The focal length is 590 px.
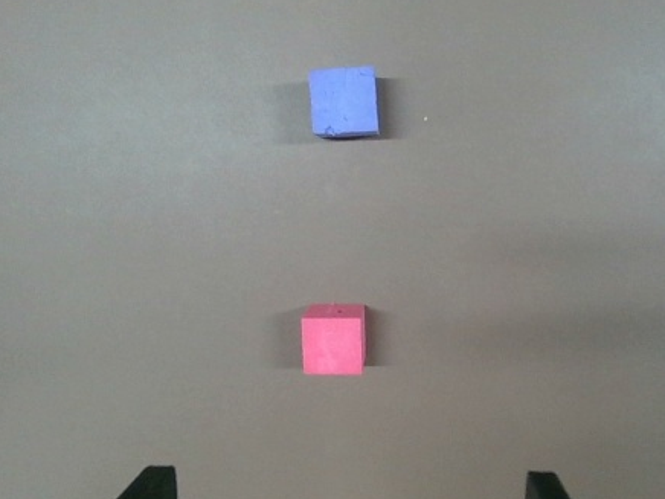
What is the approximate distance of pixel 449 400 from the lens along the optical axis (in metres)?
0.646

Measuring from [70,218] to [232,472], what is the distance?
0.334m

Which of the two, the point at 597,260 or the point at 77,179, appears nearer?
the point at 597,260

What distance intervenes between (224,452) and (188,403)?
7.1 cm

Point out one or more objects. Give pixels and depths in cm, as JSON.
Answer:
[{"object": "pinkish-red cube", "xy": [334, 338], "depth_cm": 58.9}, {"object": "purple-blue cube", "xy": [342, 101], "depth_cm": 55.7}]

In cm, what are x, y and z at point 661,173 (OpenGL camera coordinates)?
(34.3, 8.0, -59.0)

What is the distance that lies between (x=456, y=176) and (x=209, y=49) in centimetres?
28.3

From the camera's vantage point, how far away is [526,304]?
24.54 inches

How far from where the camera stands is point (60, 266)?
0.671 m

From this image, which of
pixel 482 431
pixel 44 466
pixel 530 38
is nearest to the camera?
pixel 530 38

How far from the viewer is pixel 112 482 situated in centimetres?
70.1

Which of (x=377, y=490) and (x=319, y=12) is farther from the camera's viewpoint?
(x=377, y=490)

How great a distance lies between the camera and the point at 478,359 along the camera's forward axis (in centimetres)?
63.7

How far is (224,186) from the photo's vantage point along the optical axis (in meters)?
0.641

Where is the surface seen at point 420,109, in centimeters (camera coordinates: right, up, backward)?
(9.1, 14.4, -60.9)

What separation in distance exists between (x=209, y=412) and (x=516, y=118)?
46.5 centimetres

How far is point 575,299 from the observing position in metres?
0.617

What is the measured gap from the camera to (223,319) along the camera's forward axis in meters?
0.660
